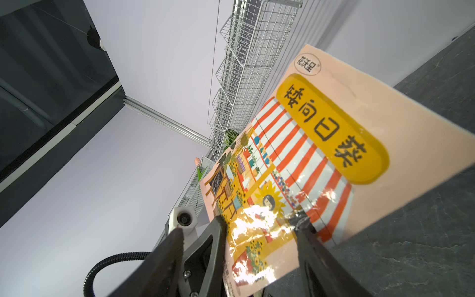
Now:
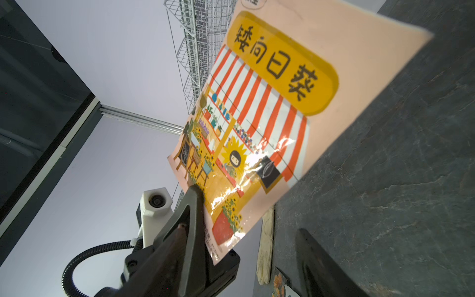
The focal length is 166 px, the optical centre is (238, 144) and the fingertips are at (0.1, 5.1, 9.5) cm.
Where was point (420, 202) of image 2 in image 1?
[433, 264]
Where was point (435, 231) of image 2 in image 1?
[446, 294]
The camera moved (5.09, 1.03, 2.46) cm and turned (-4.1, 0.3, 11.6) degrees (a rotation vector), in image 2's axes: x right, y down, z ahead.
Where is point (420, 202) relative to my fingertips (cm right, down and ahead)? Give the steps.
Match in image 1: (433, 264)
Lens distortion: small, but non-square pixels can throw off triangulation
Depth by eye ~ 17.0 cm
Right of the camera ~ 18.6 cm
Down from the camera ~ 5.6 cm
Offset = (right, down, depth) - fingertips = (18.6, 5.6, 17.0) - (0.1, 5.1, 9.5) = (18.5, 0.5, 7.5) cm
Between the fingers? no
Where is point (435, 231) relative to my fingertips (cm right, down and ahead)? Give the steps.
Match in image 1: (446, 294)
Lens distortion: small, but non-square pixels can throw off triangulation
Depth by eye ~ 15.3 cm
Right of the camera ~ 18.2 cm
Down from the camera ~ 7.5 cm
Offset = (right, down, depth) - fingertips = (18.2, 7.5, 15.3) - (0.1, 5.1, 9.5) = (18.1, 2.4, 5.8) cm
Between the fingers? no
